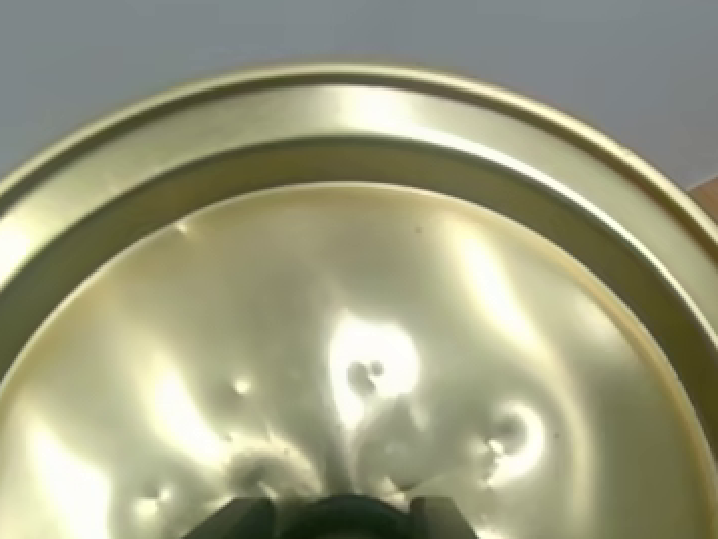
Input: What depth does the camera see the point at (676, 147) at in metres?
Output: The camera is 0.407 m from the point at (676, 147).
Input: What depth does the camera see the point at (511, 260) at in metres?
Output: The camera is 0.143 m from the point at (511, 260).
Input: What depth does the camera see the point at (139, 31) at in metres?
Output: The camera is 0.248 m from the point at (139, 31).
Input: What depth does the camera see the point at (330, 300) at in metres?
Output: The camera is 0.144 m from the point at (330, 300).
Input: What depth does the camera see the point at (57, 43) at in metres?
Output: The camera is 0.241 m from the point at (57, 43).
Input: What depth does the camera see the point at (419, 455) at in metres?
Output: The camera is 0.139 m from the point at (419, 455).
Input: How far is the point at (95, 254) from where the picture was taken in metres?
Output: Approximately 0.148 m.
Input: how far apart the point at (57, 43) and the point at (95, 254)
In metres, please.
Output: About 0.119 m, straight-line.
